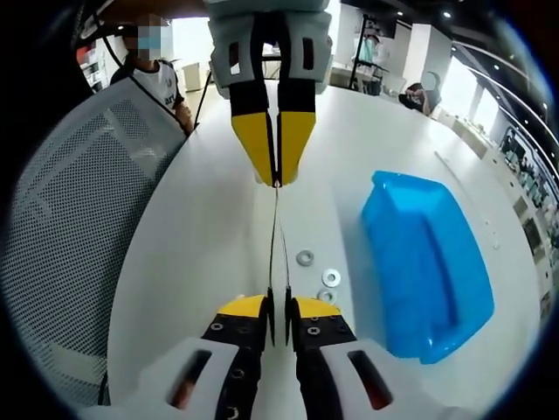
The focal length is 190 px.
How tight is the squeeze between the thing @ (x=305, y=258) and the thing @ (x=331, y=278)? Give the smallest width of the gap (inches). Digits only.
0.5
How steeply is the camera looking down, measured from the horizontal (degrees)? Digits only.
50
